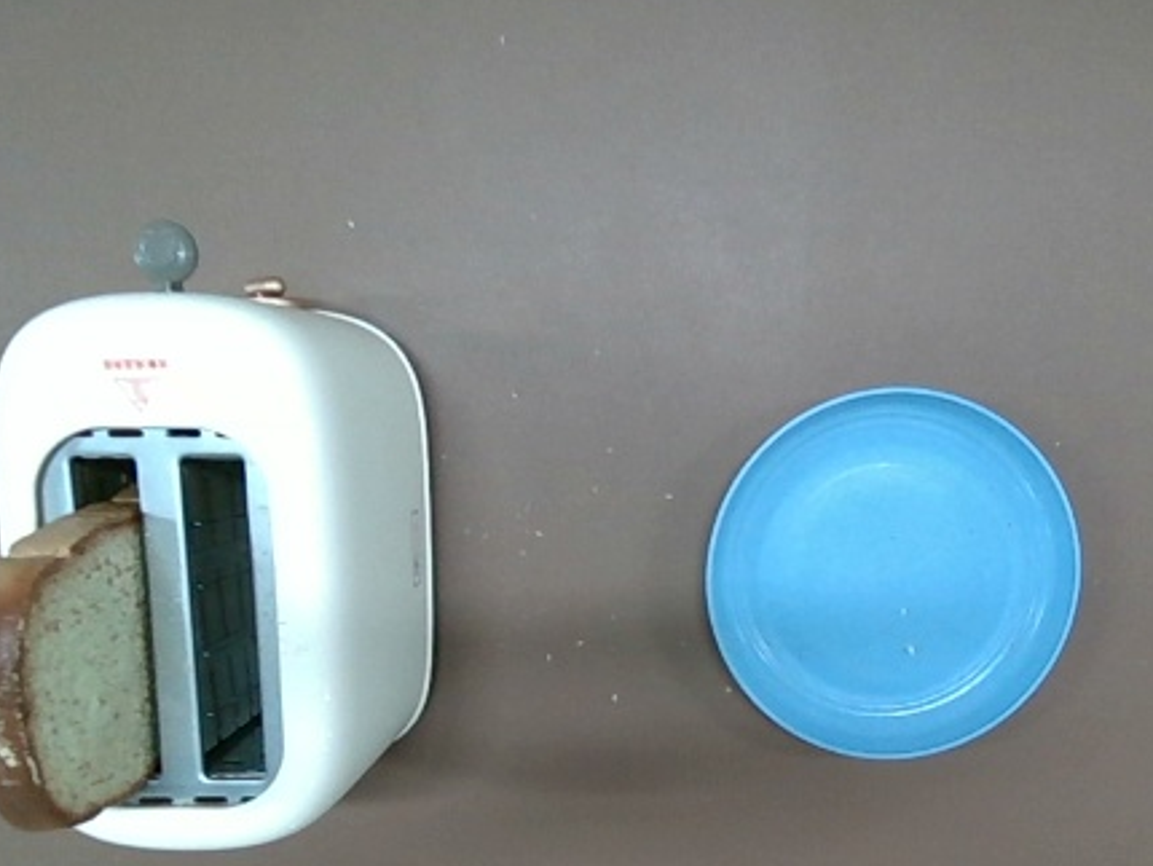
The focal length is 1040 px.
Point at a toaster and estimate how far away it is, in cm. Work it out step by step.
Pixel: (264, 424)
Edges: (204, 297), (224, 846)
Size in pixels = √((224 − 204)² + (846 − 297)²) = 549 px
Physical size ≈ 21.6 cm
Distance = focal length × physical size ÷ size in pixels = 1040 × 21.6 ÷ 549 = 40.9 cm
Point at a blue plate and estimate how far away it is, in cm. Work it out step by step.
Pixel: (891, 580)
Edges: (760, 706), (1025, 441)
Size in pixels = √((1025 − 760)² + (706 − 441)²) = 375 px
Physical size ≈ 19.8 cm
Distance = focal length × physical size ÷ size in pixels = 1040 × 19.8 ÷ 375 = 54.9 cm
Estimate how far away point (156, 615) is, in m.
0.406
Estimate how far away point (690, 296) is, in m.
0.546
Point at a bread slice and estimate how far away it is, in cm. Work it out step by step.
Pixel: (57, 674)
Edges: (45, 526), (67, 823)
Size in pixels = √((67 − 45)² + (823 − 526)²) = 298 px
Physical size ≈ 10.3 cm
Distance = focal length × physical size ÷ size in pixels = 1040 × 10.3 ÷ 298 = 35.9 cm
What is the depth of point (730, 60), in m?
0.528
